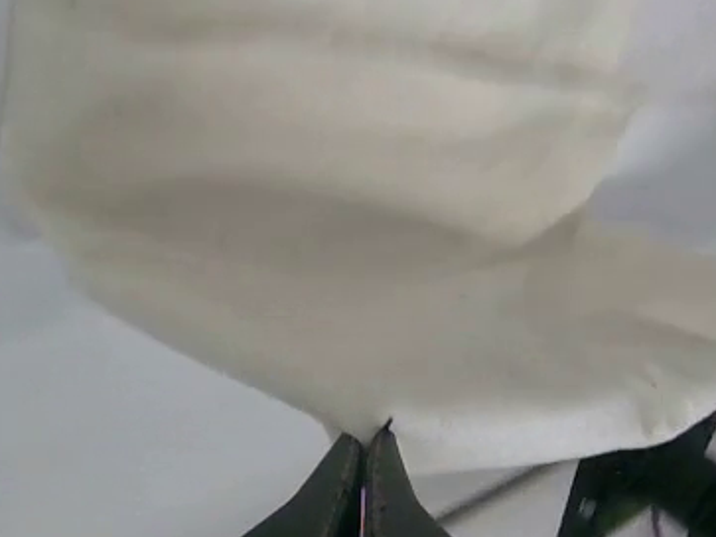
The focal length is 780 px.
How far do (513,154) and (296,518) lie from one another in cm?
28.6

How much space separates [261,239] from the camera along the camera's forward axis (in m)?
0.276

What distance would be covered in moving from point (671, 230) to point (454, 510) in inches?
8.89

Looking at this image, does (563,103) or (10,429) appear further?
(563,103)

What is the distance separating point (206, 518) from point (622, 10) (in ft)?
1.004

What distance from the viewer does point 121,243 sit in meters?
0.249

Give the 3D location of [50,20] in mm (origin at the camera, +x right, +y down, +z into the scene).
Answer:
(-86, -69, 230)

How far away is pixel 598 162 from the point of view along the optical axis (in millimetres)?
400

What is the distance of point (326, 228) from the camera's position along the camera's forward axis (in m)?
0.294

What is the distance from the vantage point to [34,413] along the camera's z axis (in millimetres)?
275

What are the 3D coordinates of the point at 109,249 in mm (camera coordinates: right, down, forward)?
(-77, -5, 248)

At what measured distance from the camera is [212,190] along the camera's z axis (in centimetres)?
26.8

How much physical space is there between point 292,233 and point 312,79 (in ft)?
0.176

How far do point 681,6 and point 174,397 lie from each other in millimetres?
317

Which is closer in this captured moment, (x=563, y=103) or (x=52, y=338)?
(x=52, y=338)

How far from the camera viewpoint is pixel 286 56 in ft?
0.885

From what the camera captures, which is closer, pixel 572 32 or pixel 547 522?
pixel 572 32

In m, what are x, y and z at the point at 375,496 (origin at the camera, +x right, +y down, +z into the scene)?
(0.002, 0.031, 0.105)

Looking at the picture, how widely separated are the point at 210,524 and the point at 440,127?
0.204m

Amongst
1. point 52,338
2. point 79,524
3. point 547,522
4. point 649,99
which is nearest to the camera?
point 52,338

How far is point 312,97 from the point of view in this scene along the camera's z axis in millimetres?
283

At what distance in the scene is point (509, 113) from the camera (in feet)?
1.143

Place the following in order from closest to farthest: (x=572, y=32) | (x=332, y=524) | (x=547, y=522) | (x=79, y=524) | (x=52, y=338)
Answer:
(x=332, y=524) < (x=52, y=338) < (x=79, y=524) < (x=572, y=32) < (x=547, y=522)
